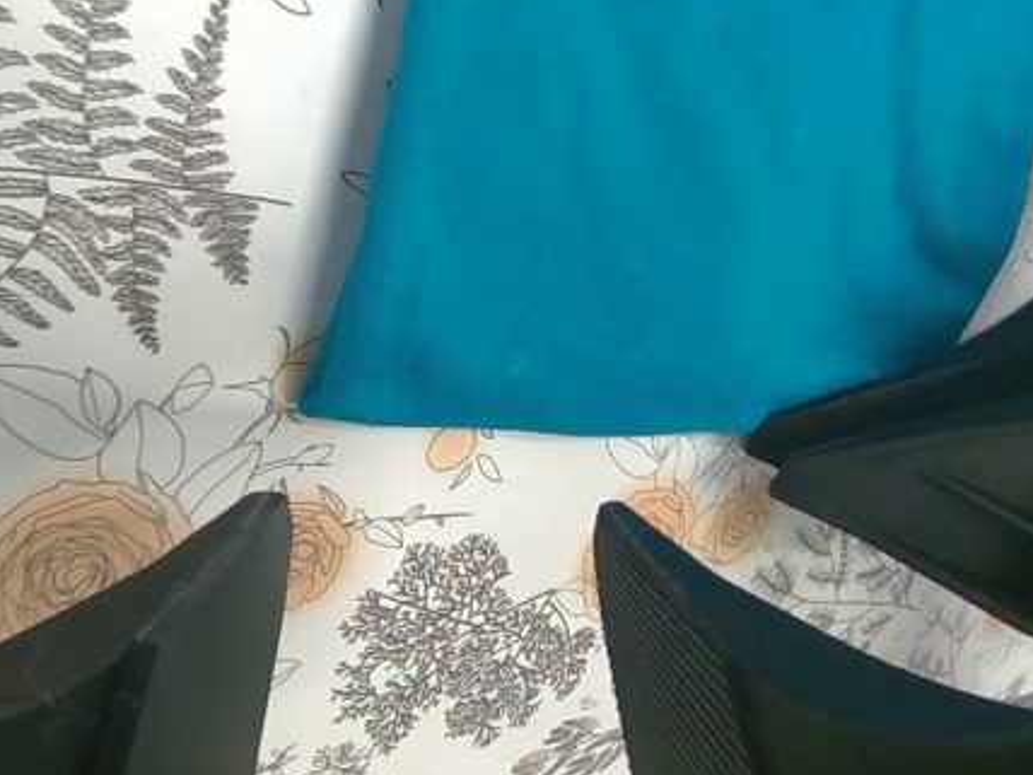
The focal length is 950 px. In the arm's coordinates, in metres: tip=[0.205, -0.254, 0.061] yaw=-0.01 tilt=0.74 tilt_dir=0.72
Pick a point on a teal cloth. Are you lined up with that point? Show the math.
Teal cloth: at (732, 71)
Where the gripper would land if lowered vertically: (303, 421)
Error right in the image ≈ 0.096 m
Error up in the image ≈ 0.062 m
Image right, in the arm's axes = (cos(yaw), sin(yaw)) = (cos(-0.01), sin(-0.01)) = (1.000, -0.010)
Image up, in the arm's axes = (-sin(yaw), cos(yaw)) = (0.010, 1.000)
Move = error right * image right + error up * image up = 0.096 * (1.000, -0.010) + 0.062 * (0.010, 1.000) = (0.097, 0.061) m
Goal = tip + move = (0.205, -0.254) + (0.097, 0.061) = (0.302, -0.193) m
Distance to move = sqrt(0.097^2 + 0.061^2) = 0.115 m
Lined up (within 0.02 m)? 0.115 >= 0.02, so no
